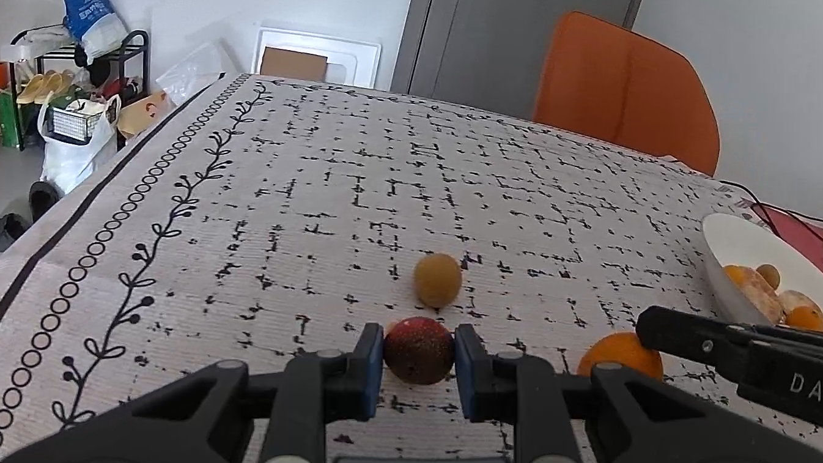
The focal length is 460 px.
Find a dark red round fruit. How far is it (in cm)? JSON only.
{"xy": [418, 350], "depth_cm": 13.4}
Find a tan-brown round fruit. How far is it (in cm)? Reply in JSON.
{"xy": [436, 278], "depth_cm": 22.8}
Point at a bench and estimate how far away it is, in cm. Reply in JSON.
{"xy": [316, 186], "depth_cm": 30.1}
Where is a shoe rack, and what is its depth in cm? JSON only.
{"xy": [84, 64], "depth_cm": 129.6}
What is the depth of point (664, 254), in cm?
34.3
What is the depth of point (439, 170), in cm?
36.7
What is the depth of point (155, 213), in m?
0.234
